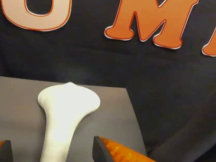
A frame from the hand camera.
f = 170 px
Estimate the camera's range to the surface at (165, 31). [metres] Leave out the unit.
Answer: 0.647
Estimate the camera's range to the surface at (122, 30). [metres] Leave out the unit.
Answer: 0.636
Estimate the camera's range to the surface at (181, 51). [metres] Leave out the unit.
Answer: 0.703
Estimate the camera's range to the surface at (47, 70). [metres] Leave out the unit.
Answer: 0.741
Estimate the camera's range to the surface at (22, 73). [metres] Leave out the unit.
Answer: 0.746
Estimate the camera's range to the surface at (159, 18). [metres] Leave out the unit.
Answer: 0.613
